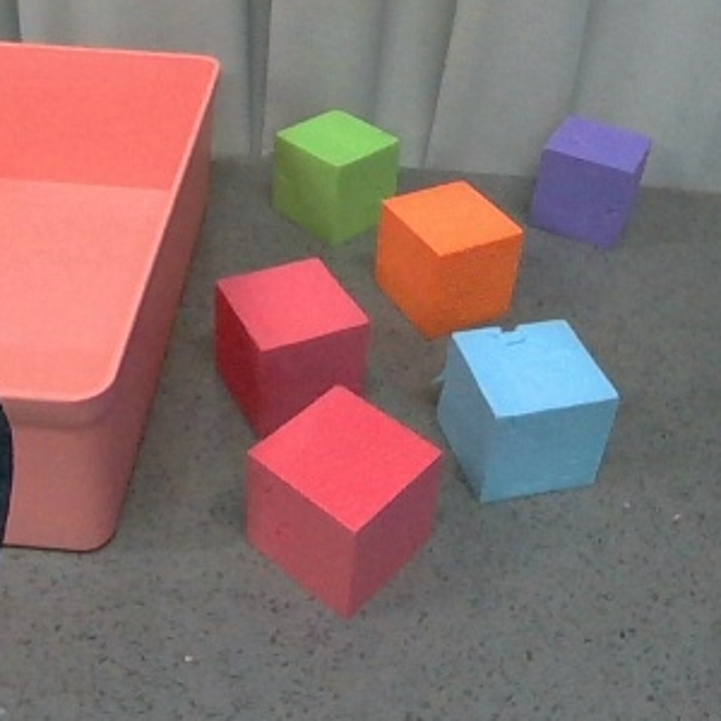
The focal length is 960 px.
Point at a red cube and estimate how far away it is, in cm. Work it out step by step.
Pixel: (342, 481)
Endpoints: (280, 567), (397, 424)
Size in the image = sqrt((397 - 280)^2 + (567 - 424)^2) = 185 px
True size: about 8.0 cm
Distance = focal length * true size / size in the image = 960 * 8.0 / 185 = 41.5 cm
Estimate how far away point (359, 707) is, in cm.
37.0
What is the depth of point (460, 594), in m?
0.416
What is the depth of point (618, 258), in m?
0.647
